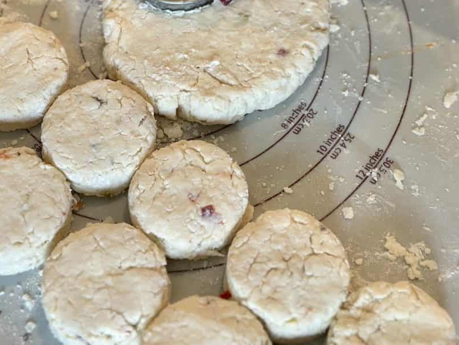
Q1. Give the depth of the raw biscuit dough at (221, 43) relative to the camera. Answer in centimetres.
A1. 69.6 centimetres.

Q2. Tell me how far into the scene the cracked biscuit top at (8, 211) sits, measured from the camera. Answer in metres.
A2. 0.609 metres.

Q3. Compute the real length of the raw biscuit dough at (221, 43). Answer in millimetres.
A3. 148 millimetres.

